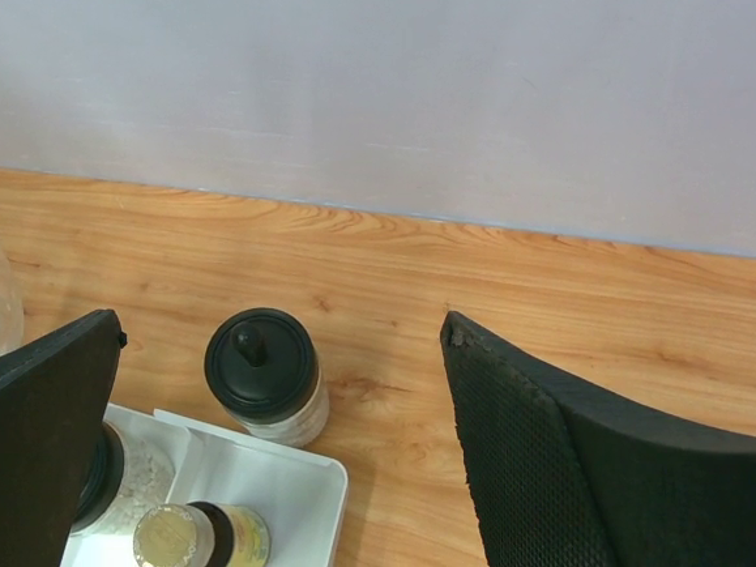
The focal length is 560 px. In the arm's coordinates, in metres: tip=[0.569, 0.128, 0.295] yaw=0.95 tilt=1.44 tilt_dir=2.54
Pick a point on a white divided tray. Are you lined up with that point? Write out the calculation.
White divided tray: pixel (234, 469)
Where the gripper would land if lowered straight down: (332, 493)
Gap right in the image ≈ -0.067 m
Gap up in the image ≈ 0.017 m
Image right, in the arm's axes = (cos(yaw), sin(yaw)) = (cos(0.95), sin(0.95)) = (0.582, 0.813)
Image up, in the arm's axes = (-sin(yaw), cos(yaw)) = (-0.813, 0.582)
Move = gap right · image right + gap up · image up = -0.067 · (0.582, 0.813) + 0.017 · (-0.813, 0.582) = (-0.053, -0.045) m
New position = tip + move = (0.569, 0.128) + (-0.053, -0.045) = (0.516, 0.083) m
Distance to move = √((-0.053)² + (-0.045)²) = 0.070 m
Lined up (within 0.02 m)? 0.070 ≥ 0.02, so no
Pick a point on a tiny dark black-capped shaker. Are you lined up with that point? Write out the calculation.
Tiny dark black-capped shaker: pixel (265, 379)
Where the gripper would land if lowered straight down: (332, 493)
Gap right in the image ≈ -0.028 m
Gap up in the image ≈ 0.041 m
Image right, in the arm's axes = (cos(yaw), sin(yaw)) = (cos(0.95), sin(0.95)) = (0.582, 0.813)
Image up, in the arm's axes = (-sin(yaw), cos(yaw)) = (-0.813, 0.582)
Move = gap right · image right + gap up · image up = -0.028 · (0.582, 0.813) + 0.041 · (-0.813, 0.582) = (-0.050, 0.001) m
New position = tip + move = (0.569, 0.128) + (-0.050, 0.001) = (0.519, 0.129) m
Distance to move = √((-0.050)² + 0.001²) = 0.050 m
Lined up (within 0.02 m)? 0.050 ≥ 0.02, so no
